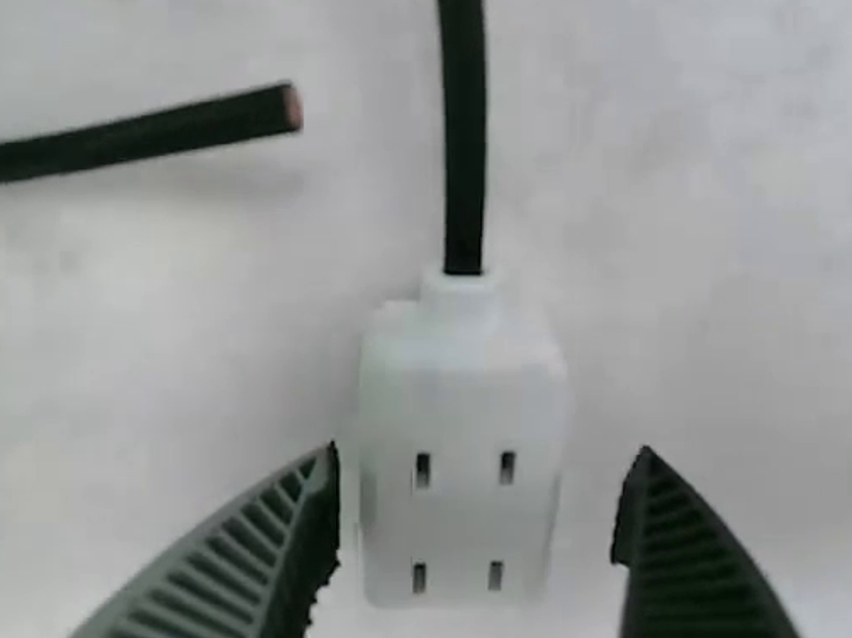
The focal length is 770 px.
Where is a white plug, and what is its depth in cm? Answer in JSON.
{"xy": [462, 370], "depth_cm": 10.7}
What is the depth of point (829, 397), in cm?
12.8
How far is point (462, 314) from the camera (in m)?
0.11
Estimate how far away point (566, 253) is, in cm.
11.1
